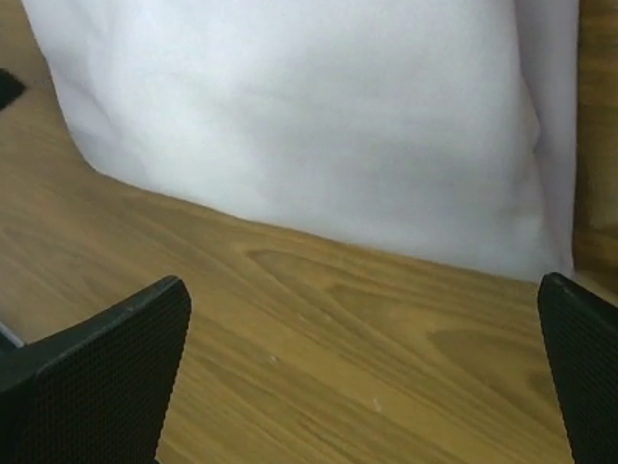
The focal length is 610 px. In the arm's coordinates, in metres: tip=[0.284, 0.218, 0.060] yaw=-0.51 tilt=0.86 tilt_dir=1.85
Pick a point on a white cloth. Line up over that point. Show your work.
White cloth: pixel (275, 16)
Going straight down, the gripper lands at: (419, 258)
Error right in the image: about -0.029 m
Error up in the image: about 0.064 m
Image right, in the arm's axes = (cos(yaw), sin(yaw)) = (cos(-0.51), sin(-0.51)) = (0.873, -0.488)
Image up, in the arm's axes = (-sin(yaw), cos(yaw)) = (0.488, 0.873)
Move = error right * image right + error up * image up = -0.029 * (0.873, -0.488) + 0.064 * (0.488, 0.873) = (0.006, 0.070) m
Goal = tip + move = (0.284, 0.218) + (0.006, 0.070) = (0.290, 0.288) m
Distance to move = sqrt(0.006^2 + 0.070^2) = 0.070 m
Lined up before moving (within 0.02 m)? 0.070 >= 0.02, so no
